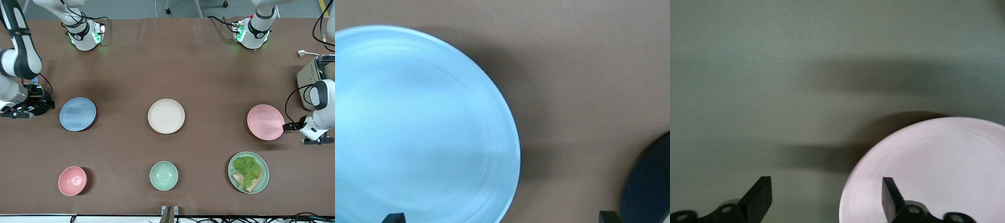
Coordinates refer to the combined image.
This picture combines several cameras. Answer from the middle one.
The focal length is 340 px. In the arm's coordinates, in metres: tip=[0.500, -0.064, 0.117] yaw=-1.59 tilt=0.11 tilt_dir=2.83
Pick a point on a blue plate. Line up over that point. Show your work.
Blue plate: pixel (392, 148)
Where the gripper would land: (514, 145)
Gap right in the picture ≈ -0.104 m
Gap up in the picture ≈ -0.009 m
Picture right, in the arm's axes = (cos(yaw), sin(yaw)) = (cos(-1.59), sin(-1.59)) = (-0.019, -1.000)
Picture up, in the arm's axes = (-sin(yaw), cos(yaw)) = (1.000, -0.019)
Move = gap right × picture right + gap up × picture up = -0.104 × (-0.019, -1.000) + (-0.009) × (1.000, -0.019) = (-0.007, 0.104) m
Goal = tip + move = (0.500, -0.064) + (-0.007, 0.104) = (0.493, 0.040) m
Distance to move = √((-0.007)² + 0.104²) = 0.104 m
Lined up to begin with (within 0.02 m)? 0.104 ≥ 0.02, so no
